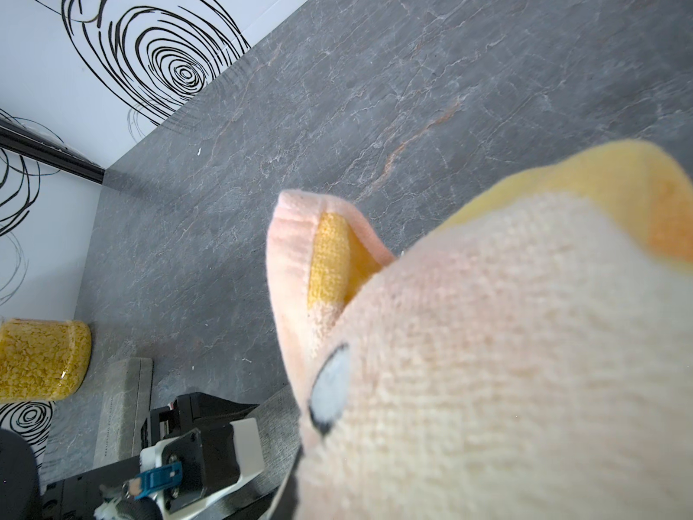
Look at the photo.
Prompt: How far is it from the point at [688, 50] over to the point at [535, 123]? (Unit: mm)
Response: Somewhere around 83 mm.

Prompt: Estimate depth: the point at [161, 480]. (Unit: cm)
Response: Looks like 17.0 cm.

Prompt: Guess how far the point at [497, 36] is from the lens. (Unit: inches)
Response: Depth: 9.8 in.

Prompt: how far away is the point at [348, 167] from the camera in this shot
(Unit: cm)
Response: I'd say 30.6 cm.

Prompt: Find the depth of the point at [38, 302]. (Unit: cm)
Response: The depth is 63.8 cm.

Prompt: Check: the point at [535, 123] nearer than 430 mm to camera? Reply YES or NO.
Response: YES.

